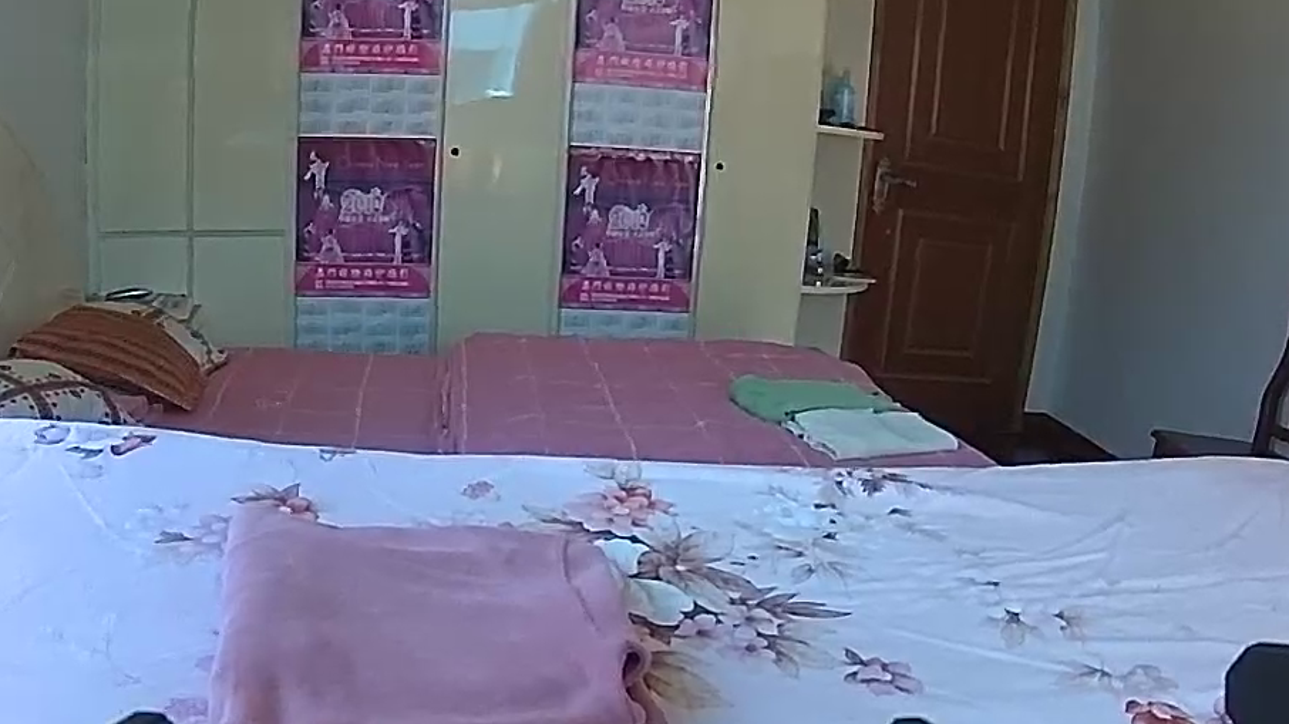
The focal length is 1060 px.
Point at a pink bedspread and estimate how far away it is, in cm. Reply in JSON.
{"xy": [605, 400], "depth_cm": 208.0}
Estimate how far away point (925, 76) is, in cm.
332.8
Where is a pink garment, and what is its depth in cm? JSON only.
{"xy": [427, 649], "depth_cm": 59.9}
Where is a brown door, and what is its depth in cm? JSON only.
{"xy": [968, 151], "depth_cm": 344.5}
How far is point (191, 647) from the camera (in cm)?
63.7
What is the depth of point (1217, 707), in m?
0.606
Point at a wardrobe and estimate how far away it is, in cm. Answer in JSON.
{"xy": [505, 80], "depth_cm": 279.5}
